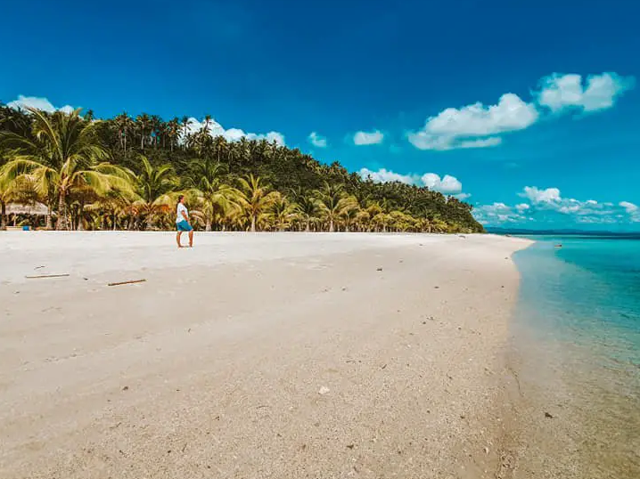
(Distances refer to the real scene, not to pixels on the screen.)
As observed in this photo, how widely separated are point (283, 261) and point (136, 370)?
25.1 feet

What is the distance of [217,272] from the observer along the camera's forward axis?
26.4 feet

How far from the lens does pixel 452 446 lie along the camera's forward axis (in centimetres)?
258

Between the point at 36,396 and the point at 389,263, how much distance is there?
11.0 meters

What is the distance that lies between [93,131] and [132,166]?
35854mm

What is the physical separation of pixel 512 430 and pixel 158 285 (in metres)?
5.75

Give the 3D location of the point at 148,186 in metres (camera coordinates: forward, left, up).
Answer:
(30.06, 15.38, 4.76)

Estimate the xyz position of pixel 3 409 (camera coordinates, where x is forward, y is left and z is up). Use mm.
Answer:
(2492, 2305, -1232)

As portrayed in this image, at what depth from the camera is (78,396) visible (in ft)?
9.02

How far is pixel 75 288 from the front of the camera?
18.6 feet

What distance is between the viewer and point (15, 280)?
19.2ft

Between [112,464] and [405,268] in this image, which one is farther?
[405,268]

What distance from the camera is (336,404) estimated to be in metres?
2.95

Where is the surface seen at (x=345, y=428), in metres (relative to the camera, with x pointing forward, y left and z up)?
(2.63, -0.17, -1.34)

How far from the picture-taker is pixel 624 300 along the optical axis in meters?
9.01

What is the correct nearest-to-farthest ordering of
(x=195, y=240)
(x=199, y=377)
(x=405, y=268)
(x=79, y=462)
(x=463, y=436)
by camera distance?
1. (x=79, y=462)
2. (x=463, y=436)
3. (x=199, y=377)
4. (x=405, y=268)
5. (x=195, y=240)

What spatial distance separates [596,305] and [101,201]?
1106 inches

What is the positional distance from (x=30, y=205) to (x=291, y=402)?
102ft

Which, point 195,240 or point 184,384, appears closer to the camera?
point 184,384

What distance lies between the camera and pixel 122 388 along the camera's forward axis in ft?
9.62

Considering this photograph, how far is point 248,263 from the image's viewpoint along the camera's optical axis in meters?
9.91

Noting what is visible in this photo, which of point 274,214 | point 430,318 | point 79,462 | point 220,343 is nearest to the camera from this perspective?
point 79,462
